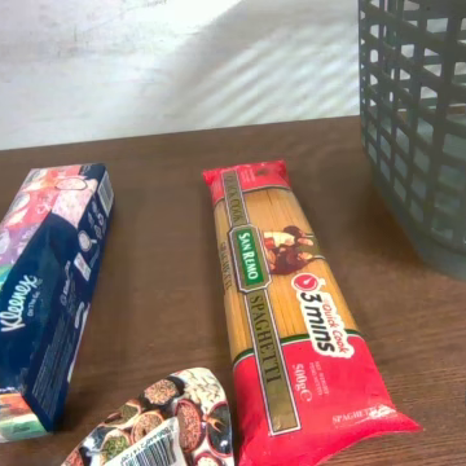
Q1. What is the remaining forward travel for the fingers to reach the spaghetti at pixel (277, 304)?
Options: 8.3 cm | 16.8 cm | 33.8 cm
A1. 16.8 cm

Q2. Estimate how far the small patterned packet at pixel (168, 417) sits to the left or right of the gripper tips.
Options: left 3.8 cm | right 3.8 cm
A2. left 3.8 cm

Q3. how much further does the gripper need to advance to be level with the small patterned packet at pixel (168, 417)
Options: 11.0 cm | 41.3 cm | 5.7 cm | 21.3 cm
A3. 5.7 cm

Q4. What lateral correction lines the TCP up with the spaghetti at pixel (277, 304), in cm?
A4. right 1.3 cm

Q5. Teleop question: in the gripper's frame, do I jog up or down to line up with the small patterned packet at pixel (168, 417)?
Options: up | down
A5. down

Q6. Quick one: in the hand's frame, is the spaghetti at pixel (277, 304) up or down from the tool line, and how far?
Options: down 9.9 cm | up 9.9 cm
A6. down 9.9 cm

